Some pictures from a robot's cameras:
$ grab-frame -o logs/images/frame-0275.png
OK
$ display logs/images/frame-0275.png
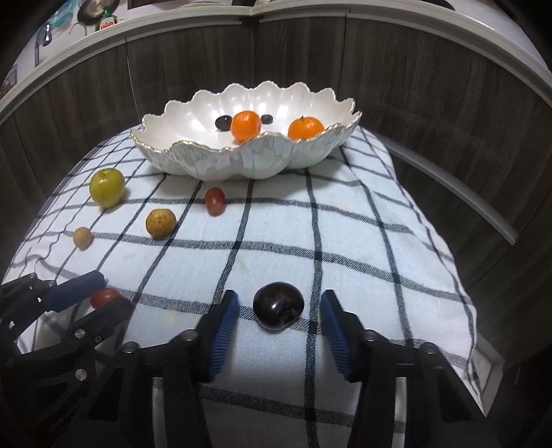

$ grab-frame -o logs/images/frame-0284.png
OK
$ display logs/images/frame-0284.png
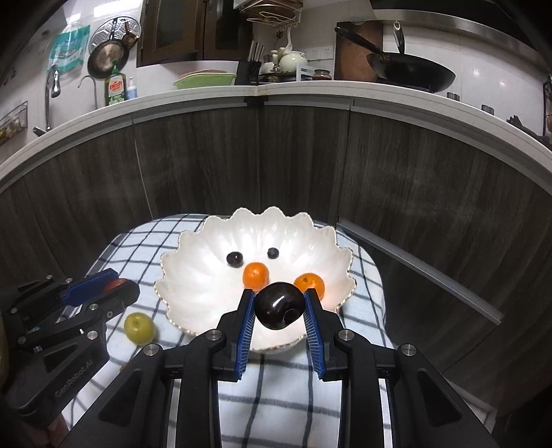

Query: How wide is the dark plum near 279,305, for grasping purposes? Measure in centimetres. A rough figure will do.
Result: 3 cm
